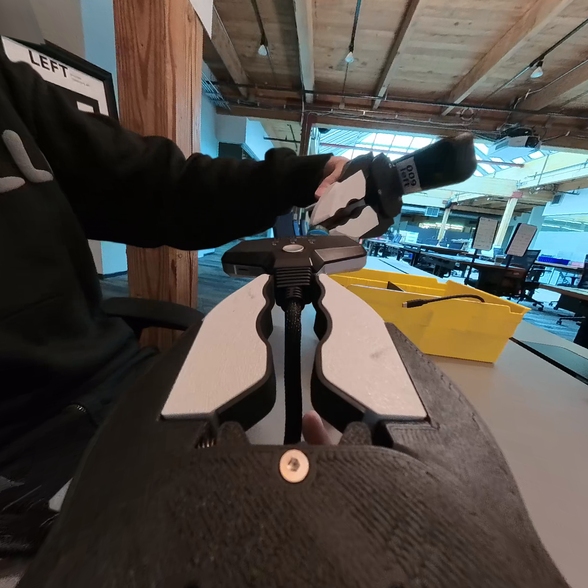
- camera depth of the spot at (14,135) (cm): 26
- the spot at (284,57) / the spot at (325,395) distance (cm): 543
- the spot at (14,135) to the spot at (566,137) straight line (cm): 717
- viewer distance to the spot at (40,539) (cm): 13
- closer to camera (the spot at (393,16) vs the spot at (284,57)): spot at (393,16)
